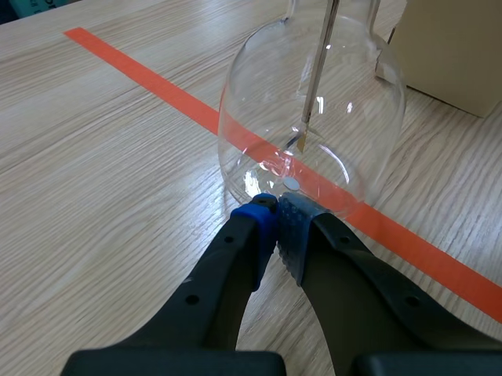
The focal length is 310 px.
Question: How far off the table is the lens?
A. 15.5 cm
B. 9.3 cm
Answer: A

